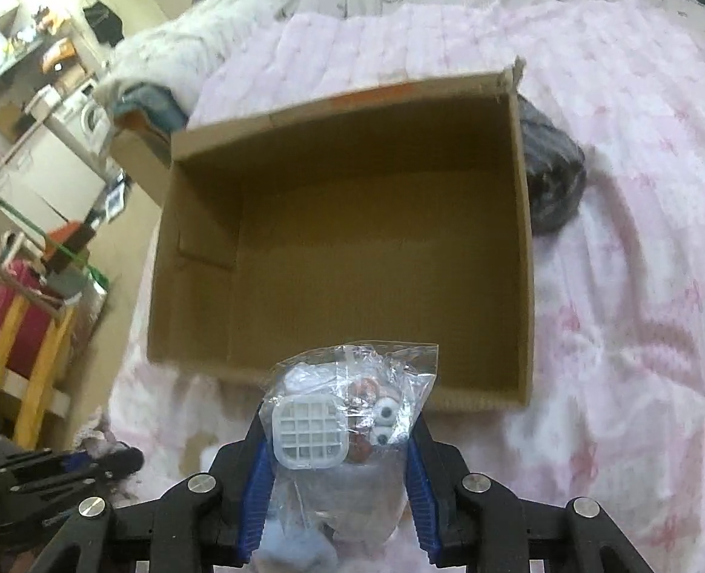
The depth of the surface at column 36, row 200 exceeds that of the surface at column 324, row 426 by 1.68 m.
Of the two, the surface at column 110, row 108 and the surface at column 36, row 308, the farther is the surface at column 36, row 308.
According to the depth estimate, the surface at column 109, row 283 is 1.53 m from the camera.
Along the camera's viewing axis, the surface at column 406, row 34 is 0.60 m out.
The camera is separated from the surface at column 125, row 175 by 2.19 m.
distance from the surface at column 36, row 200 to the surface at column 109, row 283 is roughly 1.14 m
